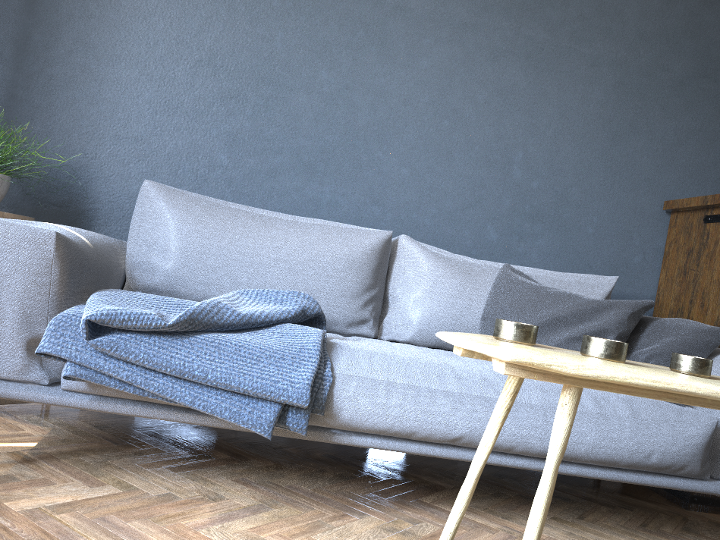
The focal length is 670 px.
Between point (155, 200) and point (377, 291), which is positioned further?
point (377, 291)

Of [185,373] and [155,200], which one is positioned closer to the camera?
[185,373]

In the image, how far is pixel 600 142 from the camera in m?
2.80

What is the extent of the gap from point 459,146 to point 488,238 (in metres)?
0.39

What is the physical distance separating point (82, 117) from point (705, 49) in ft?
8.37

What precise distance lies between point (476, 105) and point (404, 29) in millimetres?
412

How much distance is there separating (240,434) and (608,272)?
1.63m

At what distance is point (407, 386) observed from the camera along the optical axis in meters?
1.71

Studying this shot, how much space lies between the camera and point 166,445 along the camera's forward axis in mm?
2048

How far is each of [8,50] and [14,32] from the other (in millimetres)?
67

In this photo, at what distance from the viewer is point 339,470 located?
2119mm

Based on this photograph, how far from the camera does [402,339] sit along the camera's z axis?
228cm

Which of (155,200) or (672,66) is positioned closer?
(155,200)

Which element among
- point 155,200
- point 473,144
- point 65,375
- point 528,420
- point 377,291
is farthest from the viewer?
point 473,144

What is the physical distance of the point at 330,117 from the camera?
2.58 meters

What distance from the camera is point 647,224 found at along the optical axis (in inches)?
112

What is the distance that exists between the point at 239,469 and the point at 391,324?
716 millimetres

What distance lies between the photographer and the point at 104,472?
67.7 inches

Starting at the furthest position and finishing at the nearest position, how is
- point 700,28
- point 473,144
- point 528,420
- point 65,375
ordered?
point 700,28 > point 473,144 > point 528,420 > point 65,375

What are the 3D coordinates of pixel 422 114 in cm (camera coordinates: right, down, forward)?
(25, -61, 265)

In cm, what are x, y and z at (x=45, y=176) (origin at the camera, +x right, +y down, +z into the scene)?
(-112, -33, 240)

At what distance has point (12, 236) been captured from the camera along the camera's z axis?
1544mm

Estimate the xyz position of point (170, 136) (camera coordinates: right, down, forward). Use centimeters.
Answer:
(-70, -49, 248)
